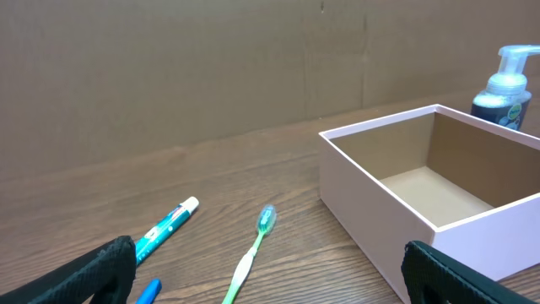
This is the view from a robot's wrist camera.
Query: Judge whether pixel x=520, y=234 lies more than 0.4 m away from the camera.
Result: Nope
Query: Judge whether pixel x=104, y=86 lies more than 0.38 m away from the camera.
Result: Yep
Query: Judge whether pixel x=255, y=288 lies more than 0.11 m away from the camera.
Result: Yep
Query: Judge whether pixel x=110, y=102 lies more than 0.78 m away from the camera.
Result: Nope
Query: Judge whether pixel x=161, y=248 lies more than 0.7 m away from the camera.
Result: Nope
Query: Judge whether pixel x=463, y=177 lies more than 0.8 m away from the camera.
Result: Nope
